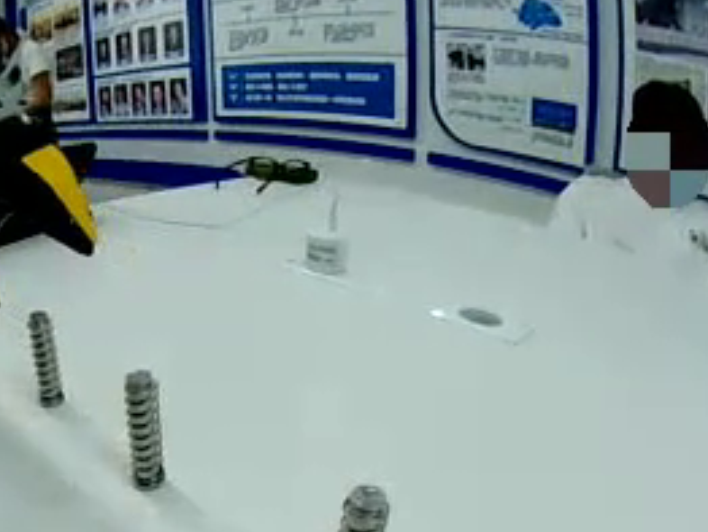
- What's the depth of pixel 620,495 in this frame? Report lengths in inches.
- approximately 11.0in
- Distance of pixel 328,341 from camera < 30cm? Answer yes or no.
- no
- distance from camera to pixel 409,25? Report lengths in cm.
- approximately 224.2cm
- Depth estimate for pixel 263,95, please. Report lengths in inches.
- approximately 109.2in
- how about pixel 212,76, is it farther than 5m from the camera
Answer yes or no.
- no
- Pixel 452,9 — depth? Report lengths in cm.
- approximately 211.3cm
